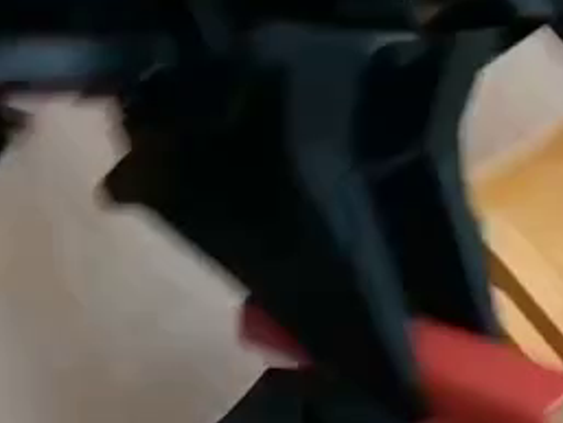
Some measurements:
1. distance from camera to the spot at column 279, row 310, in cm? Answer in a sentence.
In this image, the depth of the spot at column 279, row 310 is roughly 15 centimetres.
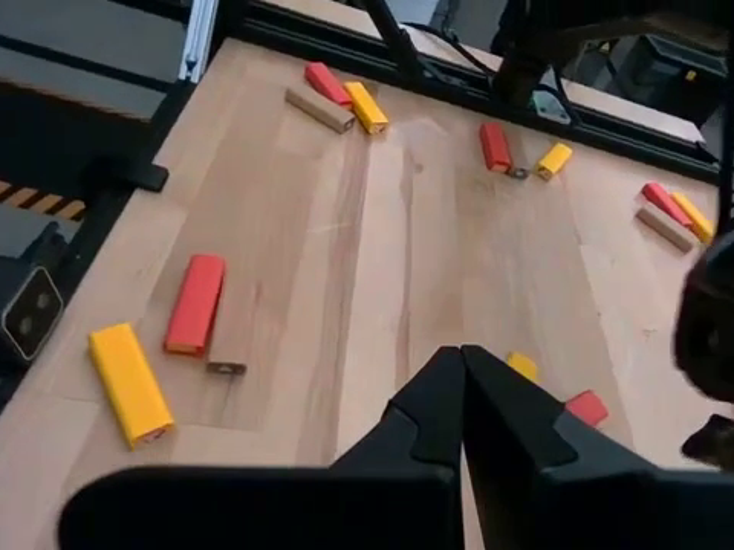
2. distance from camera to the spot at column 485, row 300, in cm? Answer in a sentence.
In this image, the depth of the spot at column 485, row 300 is roughly 42 centimetres.
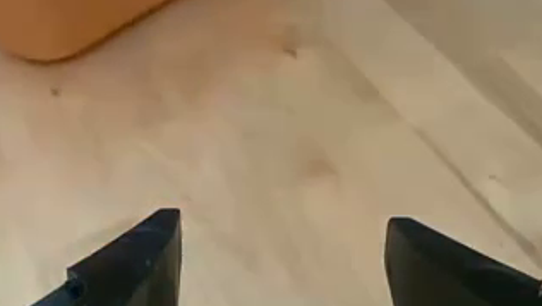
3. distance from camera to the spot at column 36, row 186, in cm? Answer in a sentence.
In this image, the depth of the spot at column 36, row 186 is roughly 26 centimetres.
